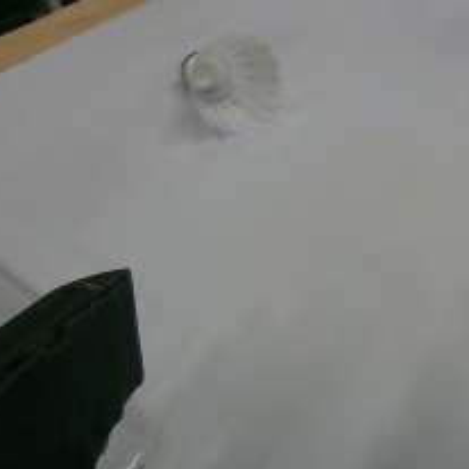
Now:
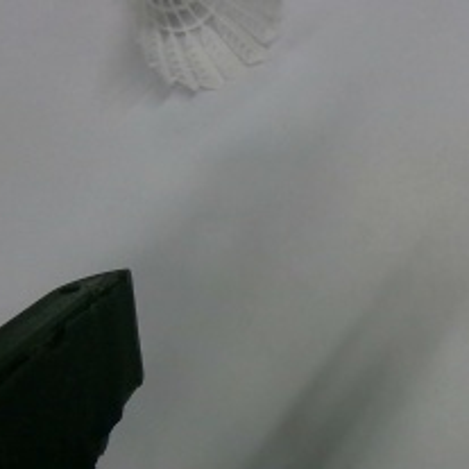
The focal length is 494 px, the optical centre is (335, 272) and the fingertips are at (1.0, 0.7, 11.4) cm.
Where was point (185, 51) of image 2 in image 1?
[218, 115]
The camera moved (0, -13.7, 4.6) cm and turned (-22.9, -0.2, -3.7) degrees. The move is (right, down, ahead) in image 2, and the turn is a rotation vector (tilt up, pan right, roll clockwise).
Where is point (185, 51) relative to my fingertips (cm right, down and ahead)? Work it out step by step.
In image 1: (218, 115)
Lens distortion: small
Corrected for the turn = (218, 115) rotated by (22.9, 0.2, 3.7) degrees = (210, -160)
Shift in y = -160 - 51 = -211 px
Pixels from centre = -160 - 272 = -432 px
Depth = (focal length * move down - pixels from centre * move ahead) / shift = (494 * (-13.7) - (-432) * 4.6) / (-211) = (-6767.8 - (-1987.2)) / (-211) = -4780.6 / (-211) = 22.7 cm
Right of the camera ~ -7.0 cm
Down from the camera ~ -10.3 cm
Offset = (right, down, depth) - fingertips = (-7.0, -10.3, 22.7) - (1.0, 0.7, 11.4) = (-8.0, -11.0, 11.3) cm
Between the fingers? no
